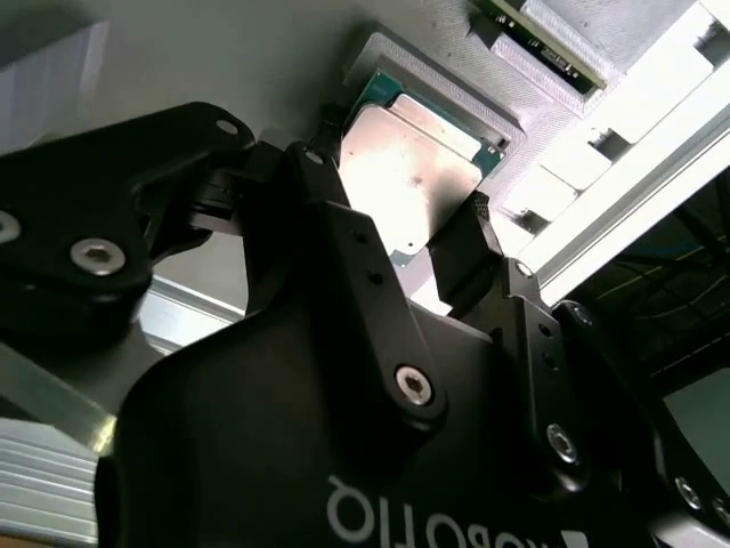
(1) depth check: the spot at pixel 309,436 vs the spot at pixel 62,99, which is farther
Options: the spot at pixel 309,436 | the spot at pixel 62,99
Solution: the spot at pixel 62,99
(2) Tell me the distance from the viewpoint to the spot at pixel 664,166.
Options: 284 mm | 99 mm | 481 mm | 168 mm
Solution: 168 mm
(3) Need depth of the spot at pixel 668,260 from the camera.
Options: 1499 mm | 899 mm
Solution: 899 mm
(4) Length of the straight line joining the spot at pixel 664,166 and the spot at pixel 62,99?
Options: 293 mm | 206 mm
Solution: 206 mm
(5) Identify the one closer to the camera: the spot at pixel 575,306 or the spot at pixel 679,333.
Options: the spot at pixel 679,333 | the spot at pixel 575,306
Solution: the spot at pixel 575,306
